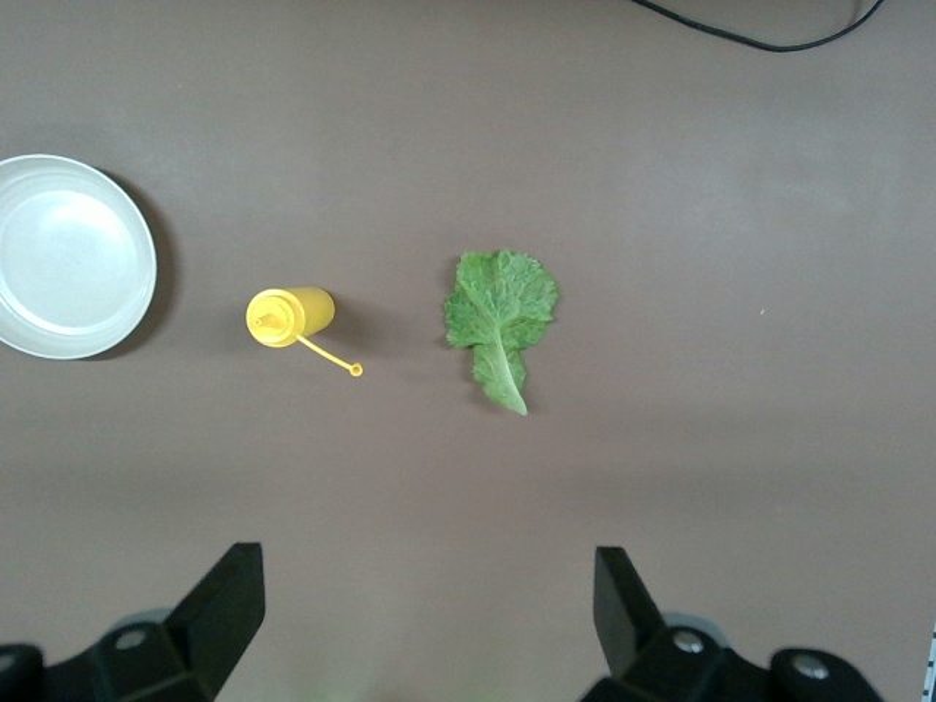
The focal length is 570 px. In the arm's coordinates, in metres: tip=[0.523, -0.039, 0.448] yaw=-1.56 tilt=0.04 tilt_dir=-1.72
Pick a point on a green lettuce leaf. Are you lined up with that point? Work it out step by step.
Green lettuce leaf: at (502, 300)
Going straight down, the gripper lands at: (442, 358)
Gap right in the picture ≈ 0.064 m
Gap up in the picture ≈ 0.062 m
Picture right, in the arm's axes = (cos(yaw), sin(yaw)) = (cos(-1.56), sin(-1.56)) = (0.011, -1.000)
Picture up, in the arm's axes = (-sin(yaw), cos(yaw)) = (1.000, 0.011)
Move = gap right × picture right + gap up × picture up = 0.064 × (0.011, -1.000) + 0.062 × (1.000, 0.011) = (0.063, -0.063) m
New position = tip + move = (0.523, -0.039) + (0.063, -0.063) = (0.586, -0.102) m
Distance to move = √(0.063² + (-0.063)²) = 0.089 m
Lined up (within 0.02 m)? 0.089 ≥ 0.02, so no
